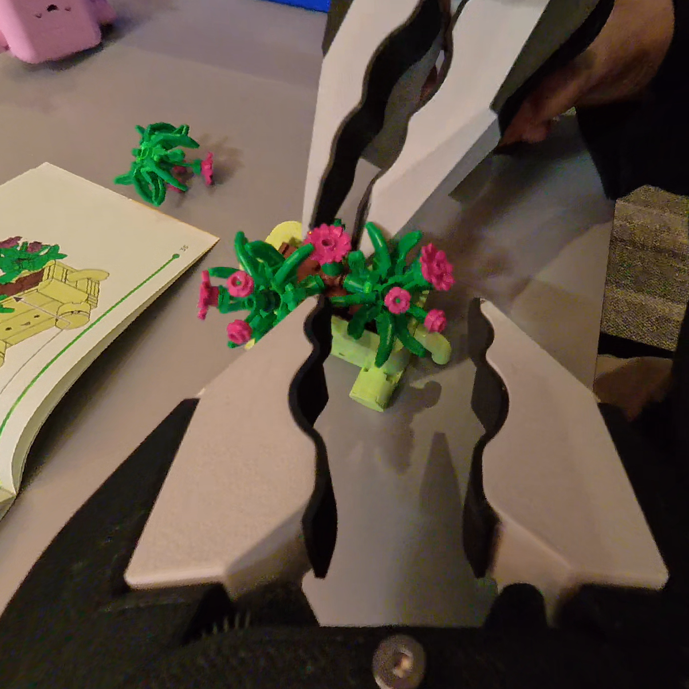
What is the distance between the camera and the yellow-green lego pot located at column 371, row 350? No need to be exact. approximately 16 centimetres
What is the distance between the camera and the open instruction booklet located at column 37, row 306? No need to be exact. approximately 20 centimetres
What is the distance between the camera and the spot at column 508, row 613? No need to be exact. approximately 6 centimetres
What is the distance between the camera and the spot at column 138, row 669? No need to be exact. approximately 6 centimetres
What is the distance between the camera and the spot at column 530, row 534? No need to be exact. approximately 6 centimetres
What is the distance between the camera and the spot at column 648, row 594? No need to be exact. approximately 6 centimetres
